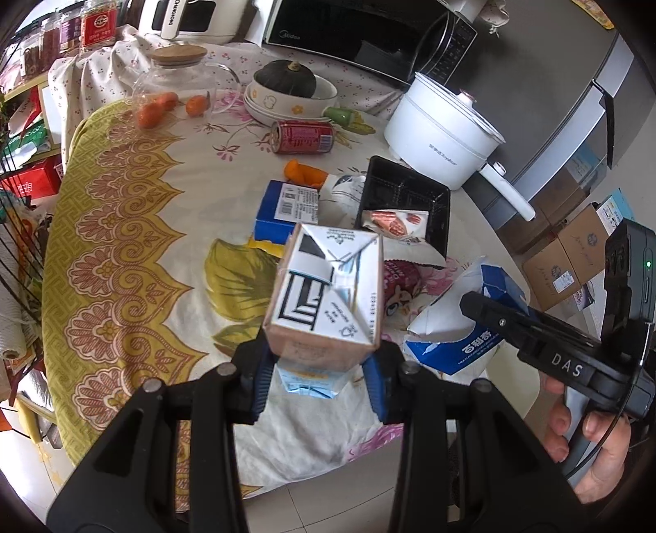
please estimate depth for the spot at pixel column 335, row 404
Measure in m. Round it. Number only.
0.19
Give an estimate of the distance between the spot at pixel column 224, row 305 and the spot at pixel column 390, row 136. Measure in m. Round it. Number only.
0.45
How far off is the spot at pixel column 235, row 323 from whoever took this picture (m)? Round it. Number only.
0.20
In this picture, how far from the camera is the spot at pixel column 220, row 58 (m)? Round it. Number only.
0.35
